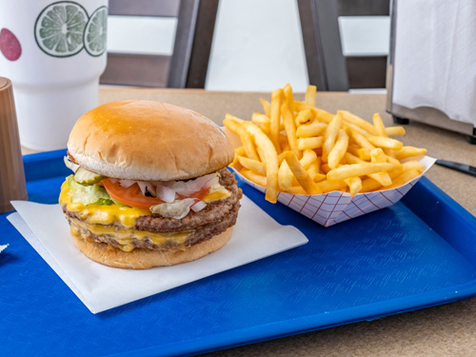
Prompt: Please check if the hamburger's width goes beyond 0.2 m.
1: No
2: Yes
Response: 1

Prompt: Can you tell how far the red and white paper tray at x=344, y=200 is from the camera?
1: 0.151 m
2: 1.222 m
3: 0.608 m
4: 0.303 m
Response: 3

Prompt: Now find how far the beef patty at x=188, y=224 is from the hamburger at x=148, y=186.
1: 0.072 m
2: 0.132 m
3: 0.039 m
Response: 3

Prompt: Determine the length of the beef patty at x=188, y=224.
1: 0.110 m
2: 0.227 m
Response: 1

